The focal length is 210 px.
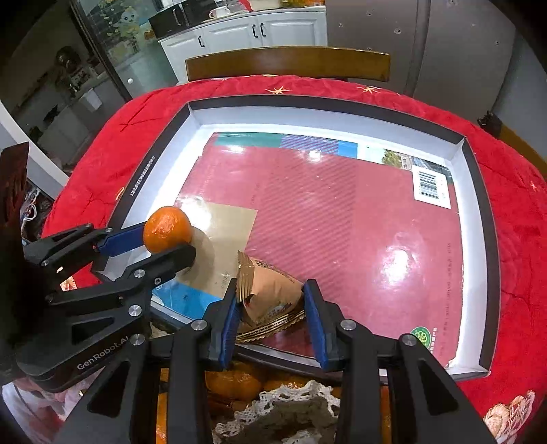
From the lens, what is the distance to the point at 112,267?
0.15 metres

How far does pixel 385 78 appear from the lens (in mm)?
301

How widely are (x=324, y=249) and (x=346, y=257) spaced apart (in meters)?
0.02

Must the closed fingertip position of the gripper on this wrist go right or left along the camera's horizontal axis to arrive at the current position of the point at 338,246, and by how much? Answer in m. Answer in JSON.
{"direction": "right", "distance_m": 0.045}

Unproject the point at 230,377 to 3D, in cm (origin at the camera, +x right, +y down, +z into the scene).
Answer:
(-2.4, 8.1, 9.5)

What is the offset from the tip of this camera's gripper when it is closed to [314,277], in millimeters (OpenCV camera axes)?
(26, -6, 6)

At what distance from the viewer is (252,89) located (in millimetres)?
252

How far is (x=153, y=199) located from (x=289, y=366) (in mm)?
192

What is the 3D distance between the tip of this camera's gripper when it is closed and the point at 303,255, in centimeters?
3.2

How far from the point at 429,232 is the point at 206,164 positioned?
20.9 cm

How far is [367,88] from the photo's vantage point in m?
0.22

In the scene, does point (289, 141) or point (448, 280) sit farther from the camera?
point (289, 141)

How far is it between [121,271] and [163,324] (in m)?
0.09

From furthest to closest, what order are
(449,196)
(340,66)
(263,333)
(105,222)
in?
(340,66) > (105,222) > (449,196) > (263,333)

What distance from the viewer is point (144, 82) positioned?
119.5 centimetres

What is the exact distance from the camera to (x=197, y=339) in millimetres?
67

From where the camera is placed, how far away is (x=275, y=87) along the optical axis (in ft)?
0.81

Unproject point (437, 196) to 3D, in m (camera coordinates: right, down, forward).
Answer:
(0.144, -0.031, 0.141)

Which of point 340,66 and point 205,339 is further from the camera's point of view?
point 340,66

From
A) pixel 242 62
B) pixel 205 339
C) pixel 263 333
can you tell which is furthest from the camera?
pixel 242 62

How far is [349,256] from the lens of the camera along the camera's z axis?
13.7cm

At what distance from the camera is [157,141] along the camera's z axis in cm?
17.9

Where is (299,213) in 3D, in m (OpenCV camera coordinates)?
(0.020, -0.013, 0.156)

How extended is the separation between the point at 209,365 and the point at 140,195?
177mm

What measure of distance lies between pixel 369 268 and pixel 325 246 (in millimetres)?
34

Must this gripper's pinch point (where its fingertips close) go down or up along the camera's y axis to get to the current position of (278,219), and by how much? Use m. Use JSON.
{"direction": "up", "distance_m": 0.046}

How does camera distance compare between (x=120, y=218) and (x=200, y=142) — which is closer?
(x=120, y=218)
